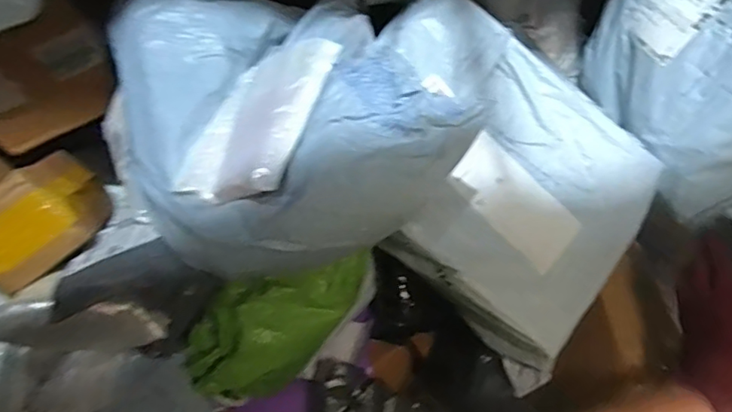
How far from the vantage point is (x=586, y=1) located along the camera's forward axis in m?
0.745

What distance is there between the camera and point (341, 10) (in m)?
0.583

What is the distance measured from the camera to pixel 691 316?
46.6cm

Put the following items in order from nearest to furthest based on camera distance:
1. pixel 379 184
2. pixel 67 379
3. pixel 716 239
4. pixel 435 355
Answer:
pixel 379 184 < pixel 716 239 < pixel 67 379 < pixel 435 355

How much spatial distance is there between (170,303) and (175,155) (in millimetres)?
157

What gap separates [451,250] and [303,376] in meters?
0.209

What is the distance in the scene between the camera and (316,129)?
432mm

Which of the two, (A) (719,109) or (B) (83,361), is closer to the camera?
(A) (719,109)

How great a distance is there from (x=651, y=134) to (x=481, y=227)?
24.9 cm

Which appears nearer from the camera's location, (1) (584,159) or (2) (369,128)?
(2) (369,128)

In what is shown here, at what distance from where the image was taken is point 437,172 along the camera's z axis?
1.330ft

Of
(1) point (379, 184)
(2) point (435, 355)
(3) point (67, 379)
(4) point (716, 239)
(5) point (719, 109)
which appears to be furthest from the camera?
(2) point (435, 355)

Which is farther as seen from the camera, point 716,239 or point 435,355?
point 435,355

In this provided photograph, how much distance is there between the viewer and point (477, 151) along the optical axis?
20.71 inches

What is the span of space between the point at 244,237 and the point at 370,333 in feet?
0.755

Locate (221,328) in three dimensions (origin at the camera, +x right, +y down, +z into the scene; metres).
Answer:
(-0.128, 0.110, 0.517)

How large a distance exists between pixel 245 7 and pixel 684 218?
504 mm

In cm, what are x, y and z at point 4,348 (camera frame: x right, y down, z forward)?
(-33.8, 13.3, 56.4)

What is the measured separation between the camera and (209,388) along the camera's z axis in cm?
51.7

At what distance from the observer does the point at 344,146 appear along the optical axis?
0.412 m

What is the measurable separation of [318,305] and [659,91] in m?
0.426

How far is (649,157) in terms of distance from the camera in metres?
0.538

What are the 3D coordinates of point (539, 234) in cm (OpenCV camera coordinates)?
(16.6, 2.7, 51.1)
